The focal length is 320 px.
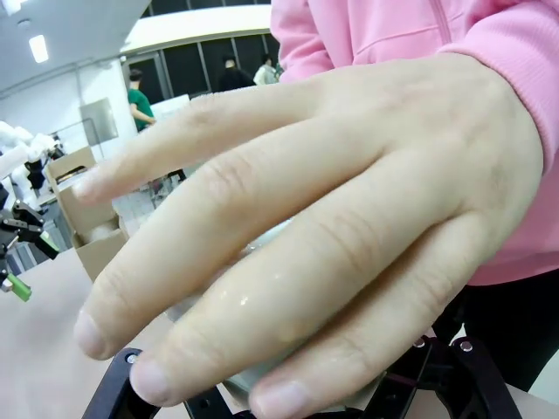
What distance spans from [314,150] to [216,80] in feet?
23.590

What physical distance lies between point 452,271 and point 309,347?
3.9cm

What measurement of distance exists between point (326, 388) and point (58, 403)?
1.176 ft

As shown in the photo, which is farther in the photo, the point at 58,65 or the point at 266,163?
the point at 58,65

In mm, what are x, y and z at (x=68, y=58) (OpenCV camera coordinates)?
(-3576, -2687, 4052)

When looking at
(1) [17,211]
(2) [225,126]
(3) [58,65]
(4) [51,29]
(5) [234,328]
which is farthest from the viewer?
(3) [58,65]

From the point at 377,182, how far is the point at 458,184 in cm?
2.3

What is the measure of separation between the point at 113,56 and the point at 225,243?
6.747 meters

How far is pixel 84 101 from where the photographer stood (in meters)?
5.023

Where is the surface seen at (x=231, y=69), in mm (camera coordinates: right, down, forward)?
(-680, -2090, 4156)

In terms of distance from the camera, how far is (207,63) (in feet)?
20.426

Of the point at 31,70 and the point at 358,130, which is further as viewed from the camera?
the point at 31,70

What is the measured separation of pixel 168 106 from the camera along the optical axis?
4553mm

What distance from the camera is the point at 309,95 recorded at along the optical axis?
0.304 feet

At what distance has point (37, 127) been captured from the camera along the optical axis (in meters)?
4.560

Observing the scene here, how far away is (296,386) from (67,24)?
4410 mm

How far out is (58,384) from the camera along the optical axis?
27.4 centimetres

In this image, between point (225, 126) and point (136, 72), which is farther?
point (136, 72)

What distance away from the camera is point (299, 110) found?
92 mm

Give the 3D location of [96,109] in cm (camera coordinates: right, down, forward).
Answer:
(-355.1, -207.7, 521.5)

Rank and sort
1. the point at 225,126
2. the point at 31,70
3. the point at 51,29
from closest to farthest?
the point at 225,126 < the point at 51,29 < the point at 31,70

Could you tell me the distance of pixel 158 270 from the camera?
0.068 meters

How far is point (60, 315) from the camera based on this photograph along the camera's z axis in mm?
412
